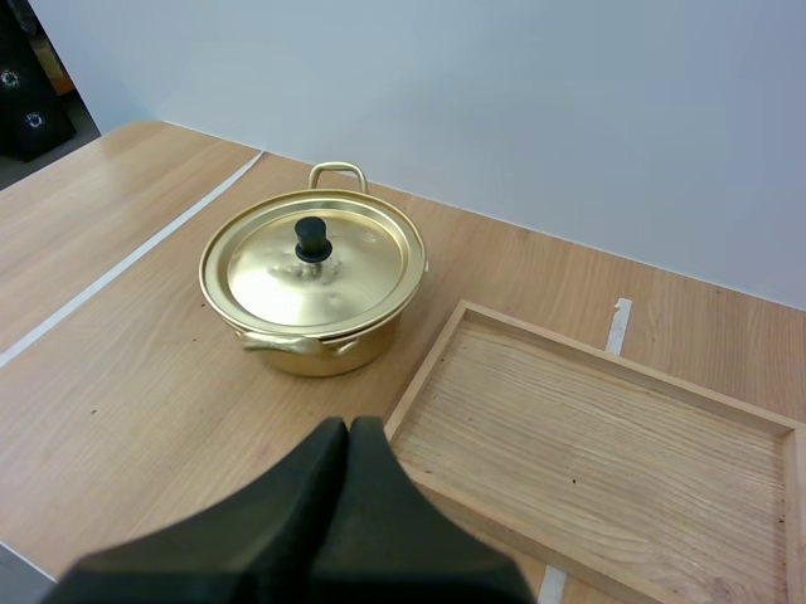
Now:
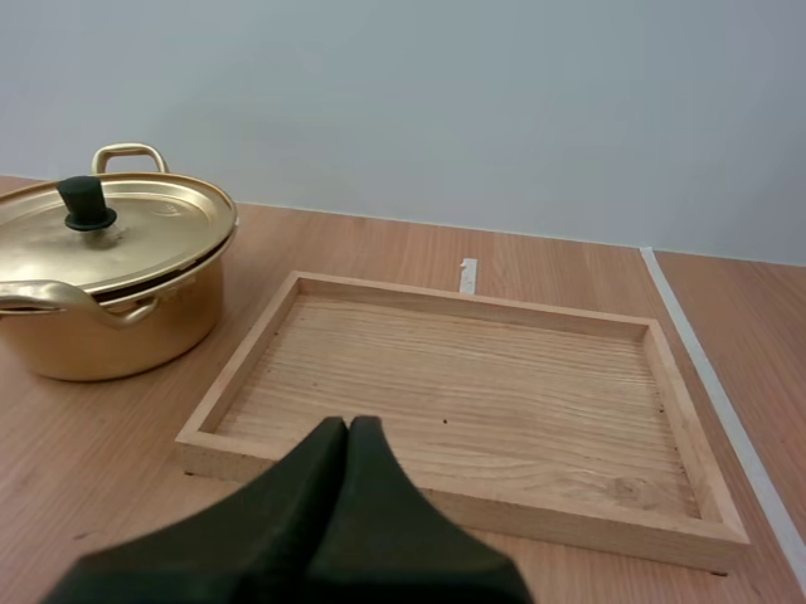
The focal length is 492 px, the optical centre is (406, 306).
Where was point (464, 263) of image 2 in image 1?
[618, 304]
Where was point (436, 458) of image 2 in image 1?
[561, 515]
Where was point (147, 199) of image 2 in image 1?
[351, 220]
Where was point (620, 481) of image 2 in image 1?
[719, 580]
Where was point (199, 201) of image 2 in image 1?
[394, 232]
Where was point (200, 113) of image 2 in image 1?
[395, 117]
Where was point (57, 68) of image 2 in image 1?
[280, 63]
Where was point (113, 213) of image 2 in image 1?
[330, 245]
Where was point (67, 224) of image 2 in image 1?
[297, 254]
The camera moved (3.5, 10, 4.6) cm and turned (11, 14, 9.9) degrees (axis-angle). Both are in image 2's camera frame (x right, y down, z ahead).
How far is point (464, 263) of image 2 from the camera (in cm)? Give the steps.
Same point in image 1: (618, 304)
Lens distortion: small
Corrected for the turn = (618, 304) rotated by (-11, -14, -9.9) degrees = (493, 372)
Disparity in y = 372 - 263 = 109 px
Pixels from centre = 372 - 306 = 66 px
Depth = (focal length * move down - pixels from centre * move ahead) / disparity = (492 * 10 - 66 * 4.6) / 109 = (4920 - 303.6) / 109 = 4616.4 / 109 = 42.4 cm
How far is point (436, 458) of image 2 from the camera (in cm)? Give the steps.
Same point in image 1: (561, 515)
Lens distortion: small
Corrected for the turn = (561, 515) rotated by (-11, -14, -9.9) degrees = (488, 599)
Disparity in y = 599 - 458 = 141 px
Pixels from centre = 599 - 306 = 293 px
Depth = (focal length * move down - pixels from centre * move ahead) / disparity = (492 * 10 - 293 * 4.6) / 141 = (4920 - 1347.8) / 141 = 3572.2 / 141 = 25.3 cm
